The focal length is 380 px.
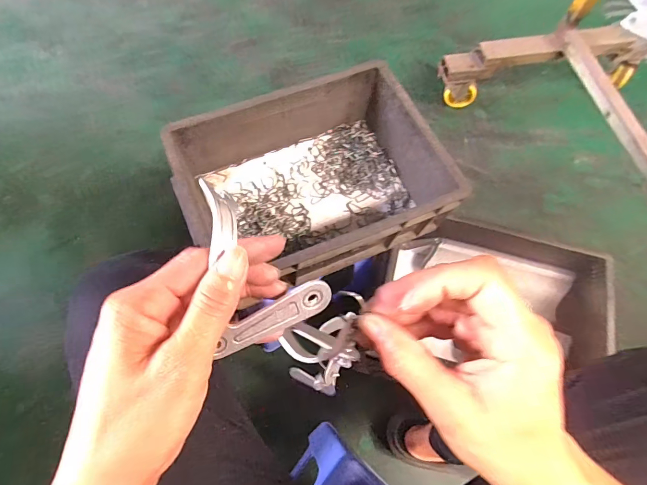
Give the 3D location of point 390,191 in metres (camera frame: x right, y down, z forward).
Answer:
(0.104, -0.081, 0.609)

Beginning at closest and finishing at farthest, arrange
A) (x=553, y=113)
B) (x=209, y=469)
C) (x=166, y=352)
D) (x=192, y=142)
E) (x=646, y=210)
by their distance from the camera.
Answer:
(x=166, y=352), (x=209, y=469), (x=192, y=142), (x=646, y=210), (x=553, y=113)

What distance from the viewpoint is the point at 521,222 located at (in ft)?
3.183

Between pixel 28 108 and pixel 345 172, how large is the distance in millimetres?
873

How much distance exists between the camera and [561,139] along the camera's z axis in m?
1.034

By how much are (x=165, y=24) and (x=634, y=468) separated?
1355 mm

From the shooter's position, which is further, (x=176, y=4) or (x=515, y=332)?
(x=176, y=4)

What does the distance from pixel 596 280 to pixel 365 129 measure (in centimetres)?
43.3

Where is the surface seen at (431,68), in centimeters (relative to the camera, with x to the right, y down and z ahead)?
(29.3, -48.2, 107.3)

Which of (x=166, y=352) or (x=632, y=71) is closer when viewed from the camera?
(x=166, y=352)

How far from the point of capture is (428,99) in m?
1.098

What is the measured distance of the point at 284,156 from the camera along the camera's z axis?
61.1 centimetres

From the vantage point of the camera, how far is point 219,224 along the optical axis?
17.8 cm

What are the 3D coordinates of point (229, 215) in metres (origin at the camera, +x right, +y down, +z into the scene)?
(-0.047, -0.013, 0.184)

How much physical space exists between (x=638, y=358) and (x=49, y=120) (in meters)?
1.211

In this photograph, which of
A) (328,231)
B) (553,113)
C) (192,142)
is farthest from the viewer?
(553,113)

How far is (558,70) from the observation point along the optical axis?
1077 millimetres

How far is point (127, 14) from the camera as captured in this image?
42.49 inches

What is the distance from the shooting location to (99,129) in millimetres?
906

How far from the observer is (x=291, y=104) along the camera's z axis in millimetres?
540

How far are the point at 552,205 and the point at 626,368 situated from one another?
0.597 metres

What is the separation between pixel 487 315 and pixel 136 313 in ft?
0.496

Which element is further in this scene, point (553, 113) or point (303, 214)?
point (553, 113)
